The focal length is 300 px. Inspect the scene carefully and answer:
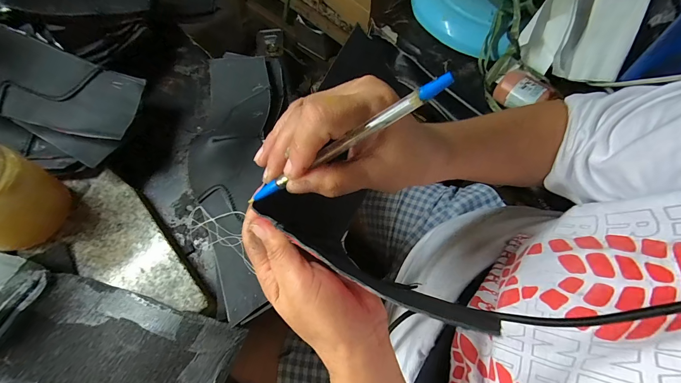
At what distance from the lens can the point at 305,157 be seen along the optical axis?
16.5 centimetres

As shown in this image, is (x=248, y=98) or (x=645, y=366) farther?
(x=248, y=98)

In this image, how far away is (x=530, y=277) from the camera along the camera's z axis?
0.239 m

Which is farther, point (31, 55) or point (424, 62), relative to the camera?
point (424, 62)

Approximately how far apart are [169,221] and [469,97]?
46.7 cm

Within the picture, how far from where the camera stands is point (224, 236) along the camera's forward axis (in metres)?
0.280

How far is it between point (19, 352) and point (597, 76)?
2.359ft

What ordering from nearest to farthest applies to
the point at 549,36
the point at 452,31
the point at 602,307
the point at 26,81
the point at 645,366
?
the point at 645,366 → the point at 602,307 → the point at 26,81 → the point at 549,36 → the point at 452,31

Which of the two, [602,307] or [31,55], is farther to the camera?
[31,55]

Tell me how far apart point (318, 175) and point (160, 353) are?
0.636 ft

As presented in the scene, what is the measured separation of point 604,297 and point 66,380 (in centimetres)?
38.1

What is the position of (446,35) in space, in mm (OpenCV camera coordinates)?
(184, -269, 515)

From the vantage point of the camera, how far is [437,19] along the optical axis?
51.7 cm

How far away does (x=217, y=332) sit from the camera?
0.795 ft

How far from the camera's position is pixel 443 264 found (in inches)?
12.80

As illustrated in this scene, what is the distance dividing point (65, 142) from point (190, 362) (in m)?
0.257

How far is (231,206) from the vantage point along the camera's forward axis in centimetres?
28.6

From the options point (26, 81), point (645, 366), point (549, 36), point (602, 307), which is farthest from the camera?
point (549, 36)

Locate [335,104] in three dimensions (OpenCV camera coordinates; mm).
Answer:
(-3, -45, 154)

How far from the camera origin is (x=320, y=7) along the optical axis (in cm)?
91.9

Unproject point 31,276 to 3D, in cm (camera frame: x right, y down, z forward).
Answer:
(-25.1, 6.9, 24.2)

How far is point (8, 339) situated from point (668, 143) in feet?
1.596

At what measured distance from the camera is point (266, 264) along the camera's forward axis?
0.207 m
